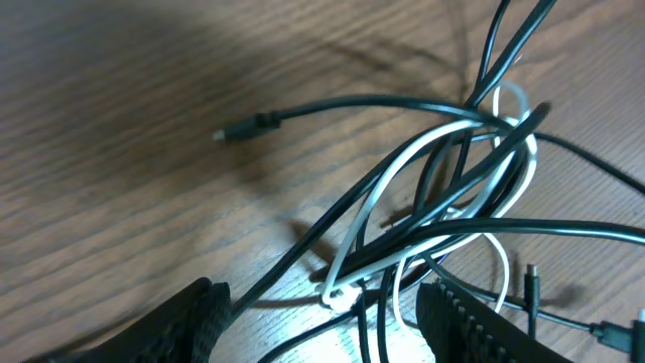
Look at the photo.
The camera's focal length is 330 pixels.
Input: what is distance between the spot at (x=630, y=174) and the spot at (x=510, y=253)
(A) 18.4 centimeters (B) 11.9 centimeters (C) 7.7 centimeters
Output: B
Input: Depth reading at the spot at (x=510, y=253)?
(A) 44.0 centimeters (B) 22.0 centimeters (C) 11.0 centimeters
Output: B
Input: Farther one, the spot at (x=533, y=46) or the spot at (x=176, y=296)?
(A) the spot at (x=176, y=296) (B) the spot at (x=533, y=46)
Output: B
